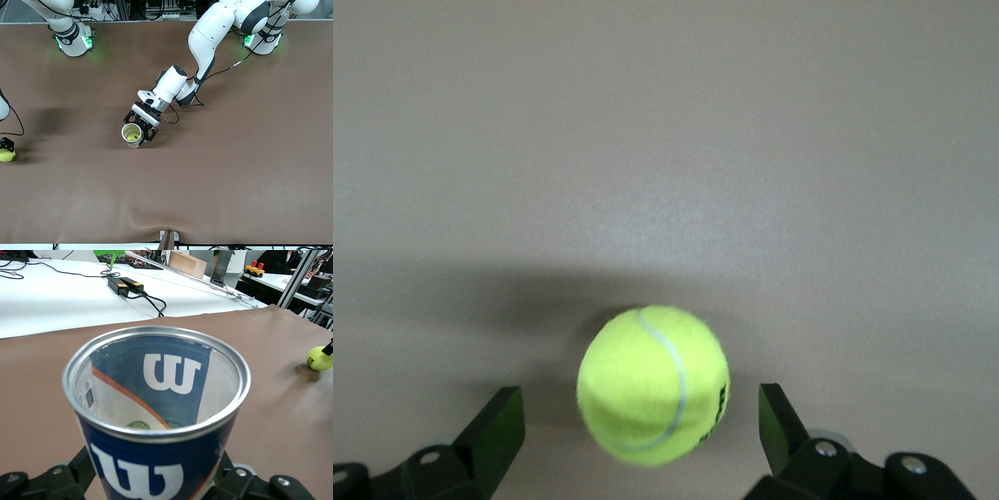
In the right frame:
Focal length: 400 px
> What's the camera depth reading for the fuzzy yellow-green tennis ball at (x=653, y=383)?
Along the camera's viewing axis, the fuzzy yellow-green tennis ball at (x=653, y=383) is 15.6 centimeters out.
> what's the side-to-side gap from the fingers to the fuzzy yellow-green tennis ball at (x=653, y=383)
The arm's lateral step to align the jaws with the fuzzy yellow-green tennis ball at (x=653, y=383) is 0.5 centimeters right.
